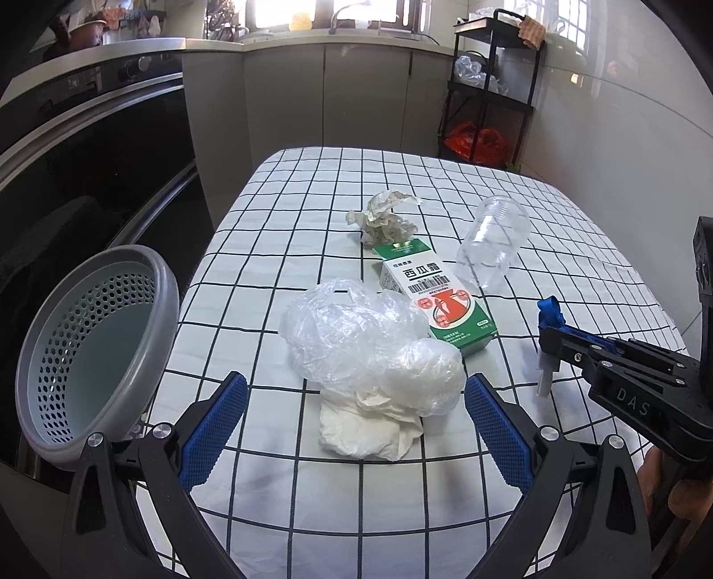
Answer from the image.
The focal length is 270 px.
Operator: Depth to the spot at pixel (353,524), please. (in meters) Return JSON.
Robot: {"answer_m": 0.114}
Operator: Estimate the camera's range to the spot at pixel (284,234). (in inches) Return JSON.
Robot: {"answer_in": 11.6}
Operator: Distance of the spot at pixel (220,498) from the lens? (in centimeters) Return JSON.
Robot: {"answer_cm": 11.7}
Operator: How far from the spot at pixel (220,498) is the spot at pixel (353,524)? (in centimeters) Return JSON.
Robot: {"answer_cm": 8.1}
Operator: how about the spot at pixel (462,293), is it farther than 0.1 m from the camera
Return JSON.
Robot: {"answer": true}
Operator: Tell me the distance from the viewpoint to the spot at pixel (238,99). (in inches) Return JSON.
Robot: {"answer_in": 32.7}
